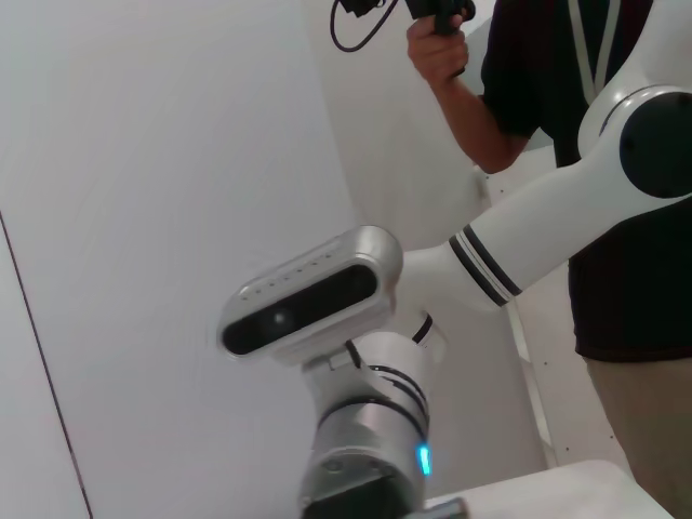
From the camera's point of view, which is nearer: the point at (195, 23) or the person at (603, 292)?
A) the point at (195, 23) B) the person at (603, 292)
A
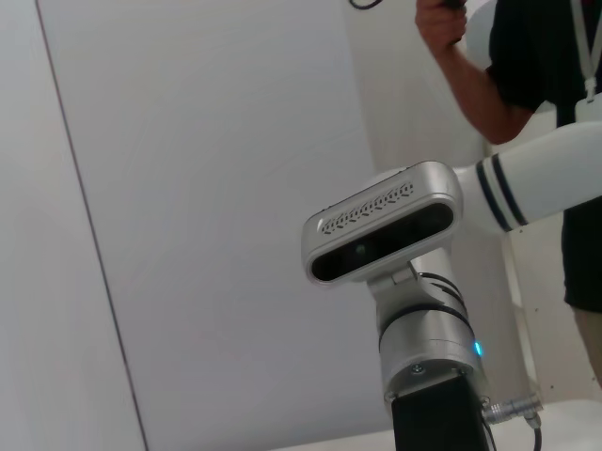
From the camera's point of view, which is nearer: the point at (599, 72) or the person at (536, 85)?
A) the person at (536, 85) B) the point at (599, 72)
B
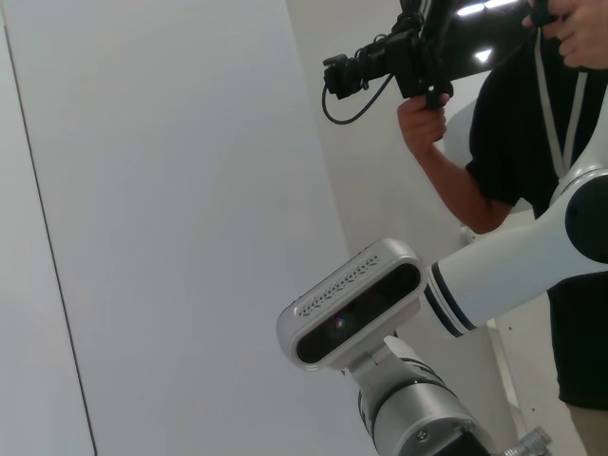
From the camera's point of view, which is nearer: the point at (480, 172) or the point at (187, 288)?
A) the point at (187, 288) B) the point at (480, 172)
A
